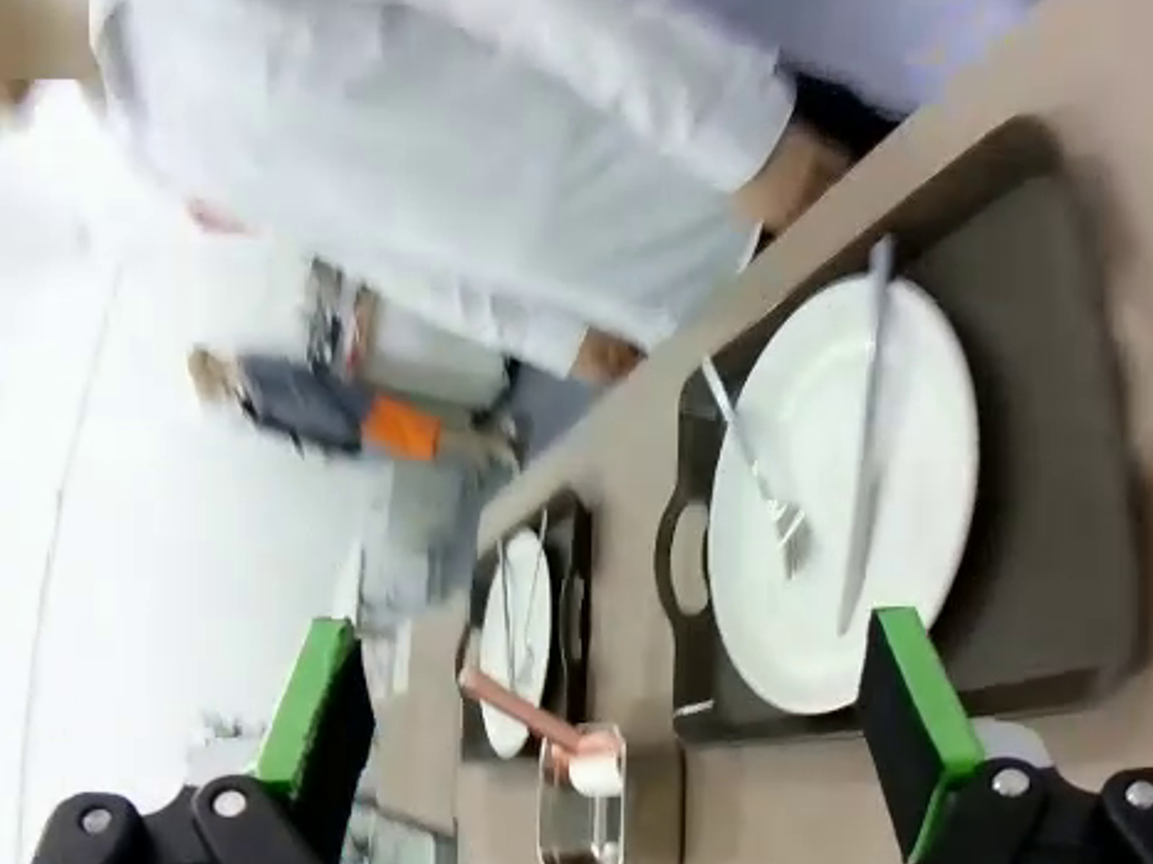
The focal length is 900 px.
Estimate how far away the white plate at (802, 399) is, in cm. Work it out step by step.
Real span ~ 23.9 cm
Opposite edges: (812, 712), (870, 303)
Apparent span = sqrt((870 - 812)**2 + (712 - 303)**2) = 413 px
Depth = focal length * real span / apparent span = 900 * 23.9 / 413 = 52.1 cm
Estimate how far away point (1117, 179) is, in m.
0.386
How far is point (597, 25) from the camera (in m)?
0.617
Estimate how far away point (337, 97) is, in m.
0.655
